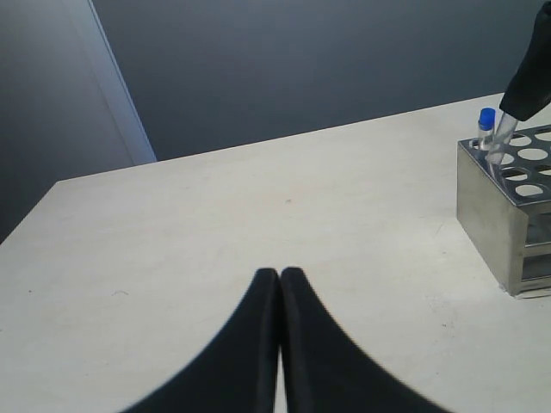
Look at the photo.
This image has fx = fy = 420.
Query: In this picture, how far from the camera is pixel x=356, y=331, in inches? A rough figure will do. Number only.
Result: 14
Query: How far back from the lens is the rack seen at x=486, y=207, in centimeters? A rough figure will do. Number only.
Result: 36
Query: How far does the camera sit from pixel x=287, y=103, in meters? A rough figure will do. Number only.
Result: 1.04
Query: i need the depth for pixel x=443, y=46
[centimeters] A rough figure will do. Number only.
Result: 98
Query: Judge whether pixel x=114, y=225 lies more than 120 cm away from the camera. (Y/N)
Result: N
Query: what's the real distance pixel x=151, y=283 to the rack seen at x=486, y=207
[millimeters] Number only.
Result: 336
